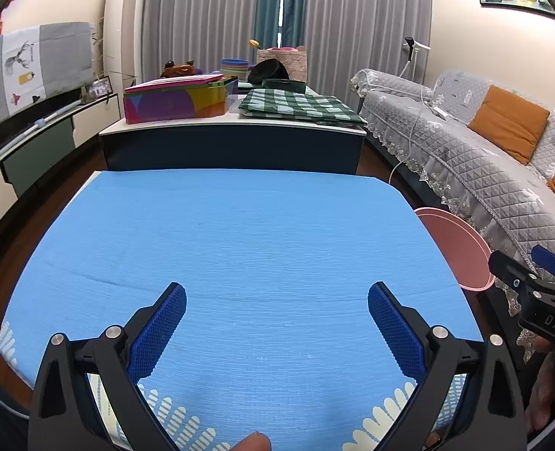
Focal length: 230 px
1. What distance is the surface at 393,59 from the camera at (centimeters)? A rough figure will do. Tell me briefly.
The depth is 166 centimeters.
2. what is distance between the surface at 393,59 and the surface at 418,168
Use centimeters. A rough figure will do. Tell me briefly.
It comes to 165 centimeters.
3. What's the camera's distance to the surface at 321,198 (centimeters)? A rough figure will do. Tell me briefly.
40 centimeters or so.
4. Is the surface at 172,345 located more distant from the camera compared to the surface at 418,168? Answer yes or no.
no
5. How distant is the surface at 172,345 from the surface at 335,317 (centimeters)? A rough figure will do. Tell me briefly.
It comes to 17 centimeters.
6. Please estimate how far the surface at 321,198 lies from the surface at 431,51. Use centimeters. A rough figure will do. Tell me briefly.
The distance is about 252 centimeters.
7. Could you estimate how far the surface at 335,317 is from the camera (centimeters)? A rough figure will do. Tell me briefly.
Its depth is about 23 centimeters.
